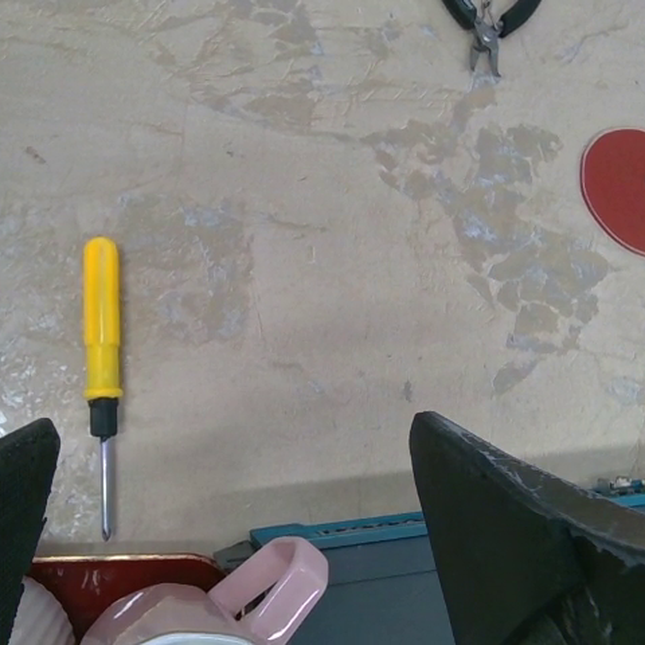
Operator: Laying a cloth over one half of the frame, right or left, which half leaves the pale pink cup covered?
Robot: Left
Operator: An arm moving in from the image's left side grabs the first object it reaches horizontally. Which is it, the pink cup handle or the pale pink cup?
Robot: The pale pink cup
